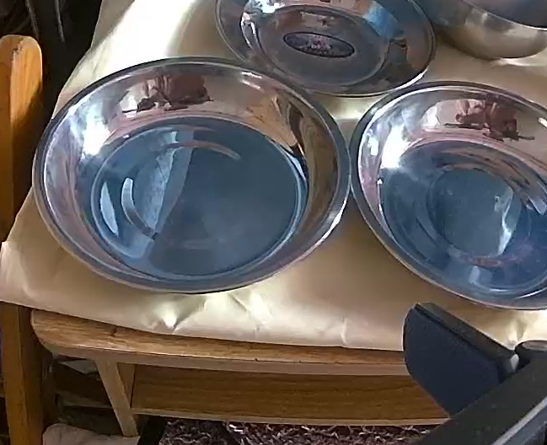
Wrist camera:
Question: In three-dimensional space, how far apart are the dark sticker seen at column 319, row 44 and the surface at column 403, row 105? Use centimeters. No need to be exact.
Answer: 10 cm

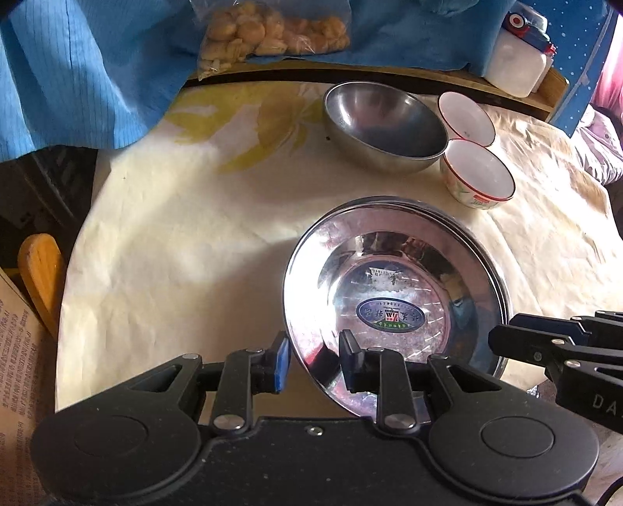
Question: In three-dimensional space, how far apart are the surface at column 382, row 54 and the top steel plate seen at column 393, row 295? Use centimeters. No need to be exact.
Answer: 31 cm

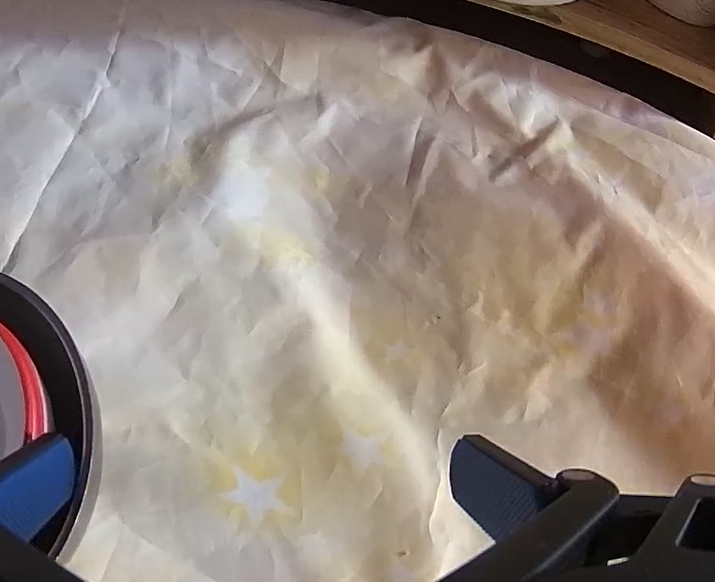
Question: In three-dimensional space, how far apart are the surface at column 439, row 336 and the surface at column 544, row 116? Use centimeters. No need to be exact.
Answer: 13 cm

